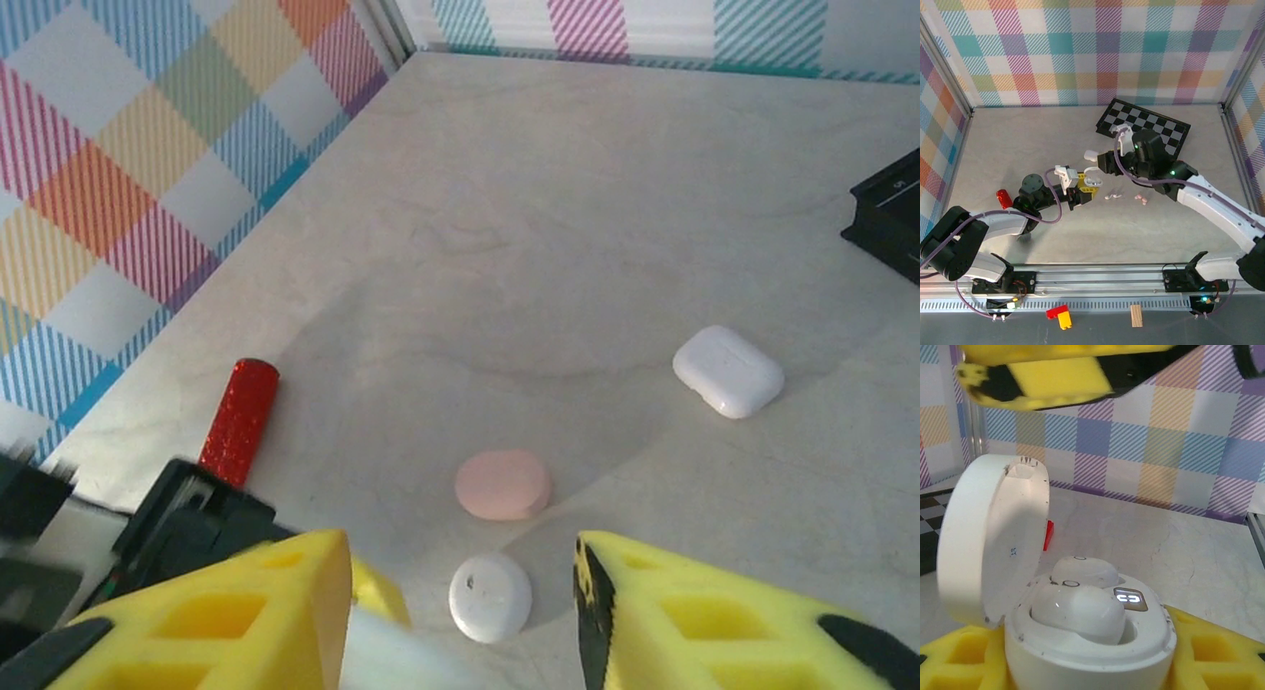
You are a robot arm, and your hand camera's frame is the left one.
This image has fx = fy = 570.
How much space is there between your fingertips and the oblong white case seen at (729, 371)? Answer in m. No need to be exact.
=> Around 0.30 m.
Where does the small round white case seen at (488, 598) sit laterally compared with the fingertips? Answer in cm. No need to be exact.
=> 2 cm right.
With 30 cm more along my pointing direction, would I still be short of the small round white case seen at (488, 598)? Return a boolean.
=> False
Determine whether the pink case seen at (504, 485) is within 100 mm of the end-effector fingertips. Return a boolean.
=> False
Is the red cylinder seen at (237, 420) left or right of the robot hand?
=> Left.
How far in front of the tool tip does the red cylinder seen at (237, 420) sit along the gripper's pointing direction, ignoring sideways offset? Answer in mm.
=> Around 319 mm.
